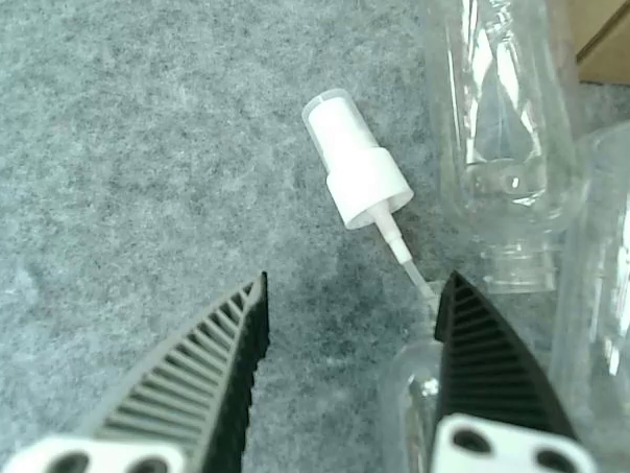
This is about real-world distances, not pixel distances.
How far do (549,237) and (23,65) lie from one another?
19.8cm

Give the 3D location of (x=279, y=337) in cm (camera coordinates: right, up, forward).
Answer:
(-1.1, -3.2, 14.9)

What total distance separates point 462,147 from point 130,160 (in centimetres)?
11.3

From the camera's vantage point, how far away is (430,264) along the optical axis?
15.2 cm

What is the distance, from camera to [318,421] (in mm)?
143

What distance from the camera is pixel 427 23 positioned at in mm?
178

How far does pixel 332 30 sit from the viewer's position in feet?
0.585

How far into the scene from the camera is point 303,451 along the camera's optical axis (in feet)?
0.463

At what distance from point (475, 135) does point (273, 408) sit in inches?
4.16

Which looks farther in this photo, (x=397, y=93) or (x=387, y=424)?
(x=397, y=93)

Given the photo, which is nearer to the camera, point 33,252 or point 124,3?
point 33,252

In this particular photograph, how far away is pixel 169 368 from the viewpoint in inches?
3.73

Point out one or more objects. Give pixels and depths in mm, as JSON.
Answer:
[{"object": "side bottle", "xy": [501, 109], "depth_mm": 144}]

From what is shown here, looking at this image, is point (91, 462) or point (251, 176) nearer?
point (91, 462)

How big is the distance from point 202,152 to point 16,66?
0.083 metres

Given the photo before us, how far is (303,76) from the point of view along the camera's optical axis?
17.3 centimetres

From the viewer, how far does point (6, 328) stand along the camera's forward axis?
151 millimetres

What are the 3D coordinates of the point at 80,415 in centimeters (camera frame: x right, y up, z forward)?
(-7.1, -5.4, 14.3)
